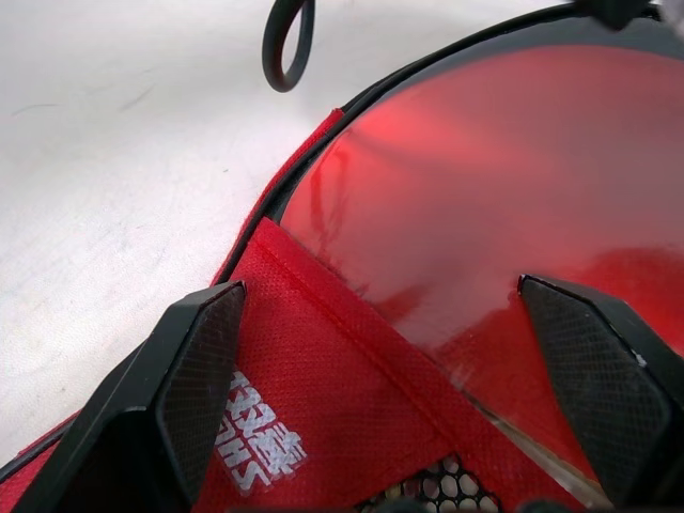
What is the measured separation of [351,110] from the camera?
0.140 metres

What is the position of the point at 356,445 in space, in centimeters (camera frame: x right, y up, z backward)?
(0.4, -3.8, -8.3)

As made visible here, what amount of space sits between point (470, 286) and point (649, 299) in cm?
4.1

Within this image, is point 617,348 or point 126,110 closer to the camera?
point 617,348

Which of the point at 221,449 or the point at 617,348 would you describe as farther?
the point at 221,449

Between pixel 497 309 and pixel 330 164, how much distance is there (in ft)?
0.209

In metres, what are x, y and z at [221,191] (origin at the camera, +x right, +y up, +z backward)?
(-0.044, 0.025, -0.165)

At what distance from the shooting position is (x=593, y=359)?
7.3cm

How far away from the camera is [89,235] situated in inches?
6.20

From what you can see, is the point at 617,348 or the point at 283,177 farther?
the point at 283,177

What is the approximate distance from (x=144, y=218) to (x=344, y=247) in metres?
0.088

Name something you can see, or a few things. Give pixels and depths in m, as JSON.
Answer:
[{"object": "case", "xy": [322, 428], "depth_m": 0.086}]

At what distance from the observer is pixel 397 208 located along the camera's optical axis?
0.119 metres

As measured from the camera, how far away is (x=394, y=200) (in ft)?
0.396

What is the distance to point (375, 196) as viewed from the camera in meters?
0.122

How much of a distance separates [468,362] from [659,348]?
0.126 feet

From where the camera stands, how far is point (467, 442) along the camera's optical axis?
0.264 feet

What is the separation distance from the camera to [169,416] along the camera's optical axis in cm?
6.2
